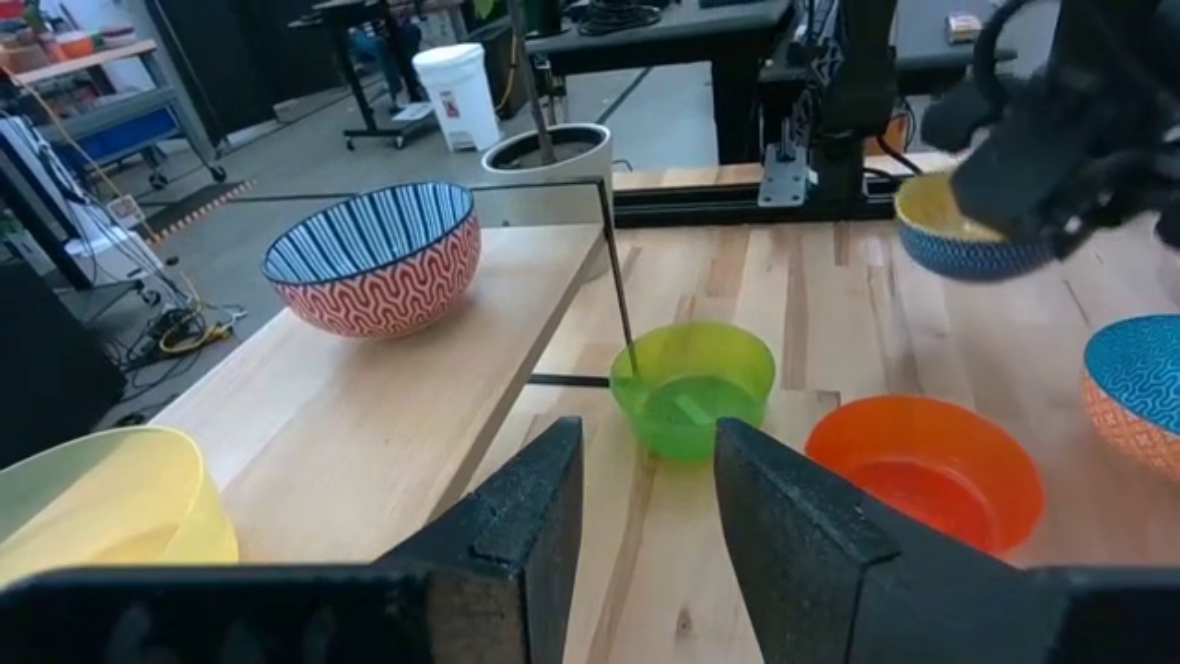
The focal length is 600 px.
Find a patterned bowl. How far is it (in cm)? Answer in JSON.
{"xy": [365, 240], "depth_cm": 38.1}
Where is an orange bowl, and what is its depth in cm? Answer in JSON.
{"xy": [941, 463], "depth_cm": 36.9}
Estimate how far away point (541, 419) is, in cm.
48.3
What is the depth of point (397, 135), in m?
4.297
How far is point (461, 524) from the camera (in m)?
0.066
